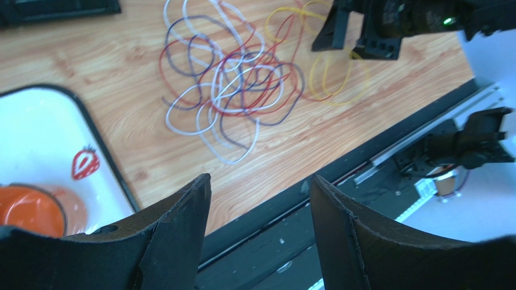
From the camera's view, to sweep the orange mug at (43, 208) away from the gripper, do you sweep to the left?
Yes.
Should a rope on the white strawberry-print tray at (54, 154) be pulled rightwards to centre it in the frame?
Yes.
